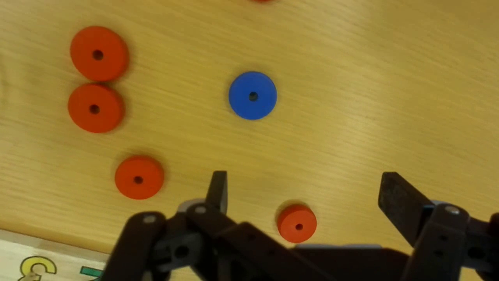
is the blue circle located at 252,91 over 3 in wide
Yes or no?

no

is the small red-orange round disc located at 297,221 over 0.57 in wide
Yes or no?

yes

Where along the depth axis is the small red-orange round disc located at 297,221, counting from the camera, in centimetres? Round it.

26 cm

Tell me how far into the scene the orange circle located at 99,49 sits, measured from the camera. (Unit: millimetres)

198 mm

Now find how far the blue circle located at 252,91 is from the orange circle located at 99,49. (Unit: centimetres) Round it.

11 cm

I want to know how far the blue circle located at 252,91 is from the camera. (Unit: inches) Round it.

9 in

